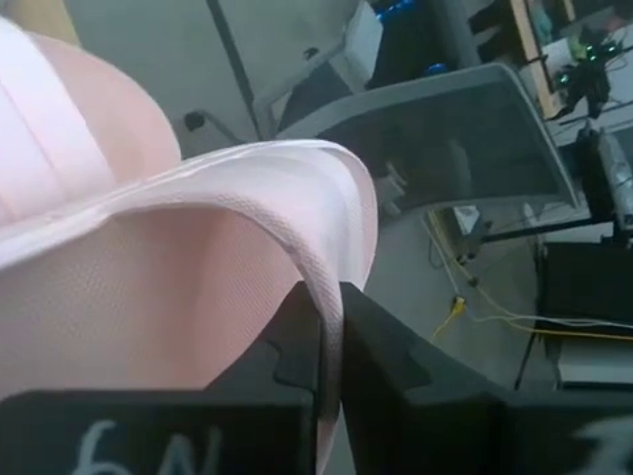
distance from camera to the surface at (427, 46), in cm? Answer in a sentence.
Looking through the camera, the surface at (427, 46) is about 242.4 centimetres away.
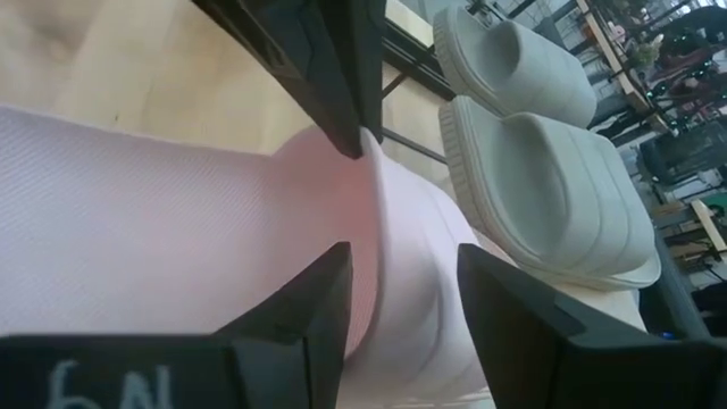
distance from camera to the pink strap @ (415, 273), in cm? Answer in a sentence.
Looking through the camera, the pink strap @ (415, 273) is about 11.1 centimetres away.
